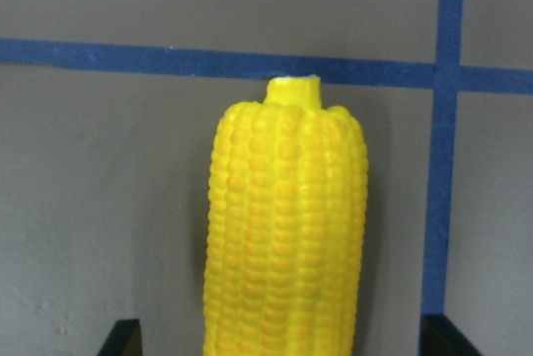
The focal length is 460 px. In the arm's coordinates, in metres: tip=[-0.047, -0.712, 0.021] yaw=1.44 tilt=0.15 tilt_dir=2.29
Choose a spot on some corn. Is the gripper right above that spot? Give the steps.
Corn: at (288, 178)
Going straight down, the gripper lands at: (278, 328)
Gap right in the picture: about 0.000 m
Gap up in the picture: about 0.052 m
Picture right, in the arm's axes = (cos(yaw), sin(yaw)) = (cos(1.44), sin(1.44)) = (0.130, 0.991)
Picture up, in the arm's axes = (-sin(yaw), cos(yaw)) = (-0.991, 0.130)
Move = gap right * picture right + gap up * picture up = 0.000 * (0.130, 0.991) + 0.052 * (-0.991, 0.130) = (-0.052, 0.007) m
Target = tip + move = (-0.047, -0.712) + (-0.052, 0.007) = (-0.099, -0.705) m
Length of the move = sqrt((-0.052)^2 + 0.007^2) = 0.052 m
Lined up (within 0.02 m)? 0.052 >= 0.02, so no
